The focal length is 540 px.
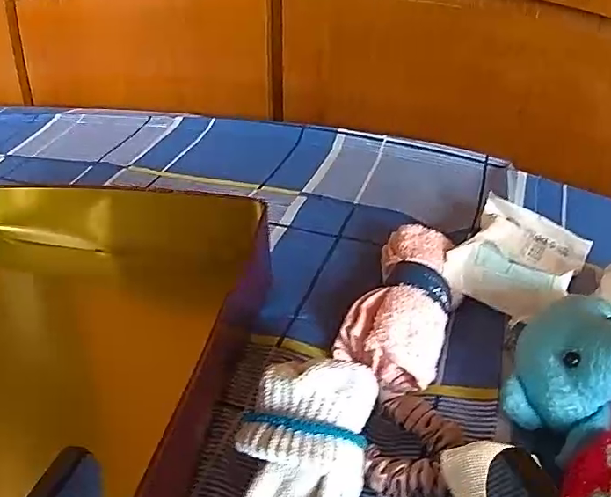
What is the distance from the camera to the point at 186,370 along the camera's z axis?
27.9cm

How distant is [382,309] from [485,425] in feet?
0.261

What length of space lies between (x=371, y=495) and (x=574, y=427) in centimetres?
10.1

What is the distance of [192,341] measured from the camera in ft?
0.974

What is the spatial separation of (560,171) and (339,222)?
0.836ft

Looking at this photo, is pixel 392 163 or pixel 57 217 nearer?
pixel 57 217

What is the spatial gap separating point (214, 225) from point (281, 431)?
16.8 centimetres

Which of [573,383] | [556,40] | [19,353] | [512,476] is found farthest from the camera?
[556,40]

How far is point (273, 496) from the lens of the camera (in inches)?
7.40

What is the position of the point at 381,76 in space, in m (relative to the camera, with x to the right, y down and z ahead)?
(0.074, -0.168, 0.508)

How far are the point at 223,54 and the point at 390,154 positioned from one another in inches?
8.62

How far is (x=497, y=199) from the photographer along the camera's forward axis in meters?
0.379

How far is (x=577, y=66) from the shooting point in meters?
0.431

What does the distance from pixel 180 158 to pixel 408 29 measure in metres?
0.243

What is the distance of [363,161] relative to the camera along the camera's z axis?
1.545 feet

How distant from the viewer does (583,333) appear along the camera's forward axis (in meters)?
0.229

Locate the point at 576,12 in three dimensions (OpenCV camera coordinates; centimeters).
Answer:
(23.9, -21.4, 40.5)

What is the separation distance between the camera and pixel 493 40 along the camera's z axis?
17.68 inches

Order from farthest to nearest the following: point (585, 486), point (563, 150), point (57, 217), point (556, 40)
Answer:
point (563, 150), point (556, 40), point (57, 217), point (585, 486)

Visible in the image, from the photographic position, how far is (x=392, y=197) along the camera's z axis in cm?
42.6

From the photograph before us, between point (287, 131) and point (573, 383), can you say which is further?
point (287, 131)

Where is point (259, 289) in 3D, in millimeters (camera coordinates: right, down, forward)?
(-26, 23, 302)

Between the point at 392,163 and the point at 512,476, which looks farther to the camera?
the point at 392,163
